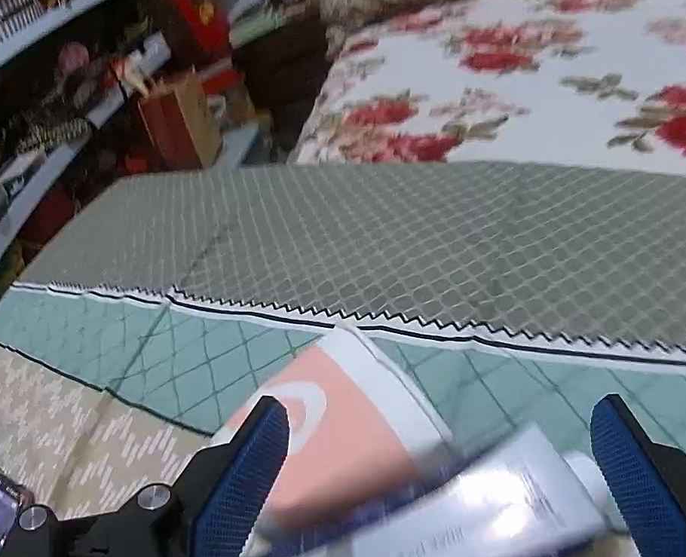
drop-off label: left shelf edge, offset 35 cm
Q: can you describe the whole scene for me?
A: a gripper with two dark, ridged fingers is reaching toward a few items on a patterned surface, including a pink and white packet and a shiny pale box. the surface is covered in grey, teal and beige patterned fabric, with a white cloth with red flowers behind it. cluttered shelves run along the left side in the background.
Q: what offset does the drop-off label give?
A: 35 cm
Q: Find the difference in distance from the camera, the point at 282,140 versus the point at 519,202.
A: About 155.7 cm.
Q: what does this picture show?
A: it shows a gripper over a few packaged items on a patterned fabric surface, with floral cloth and cluttered shelves behind.
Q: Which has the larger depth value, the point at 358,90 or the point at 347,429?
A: The point at 358,90.
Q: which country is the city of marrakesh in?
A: morocco
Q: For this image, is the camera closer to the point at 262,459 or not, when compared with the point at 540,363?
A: Yes.
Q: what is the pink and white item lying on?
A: the patterned fabric
